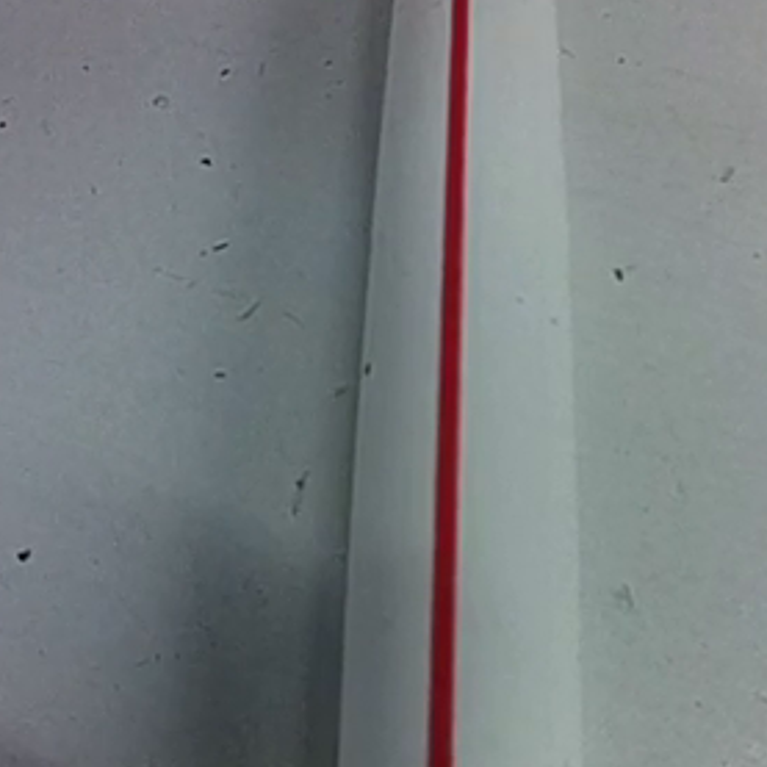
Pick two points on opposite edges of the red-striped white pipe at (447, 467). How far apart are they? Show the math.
Physical span ≈ 2.6 cm
Opposite edges: (355, 466), (574, 469)
Span in the image = sqrt((574 - 355)^2 + (469 - 466)^2) = 219 px
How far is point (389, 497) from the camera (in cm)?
10.8
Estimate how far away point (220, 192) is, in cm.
14.4
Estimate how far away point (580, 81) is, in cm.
14.1
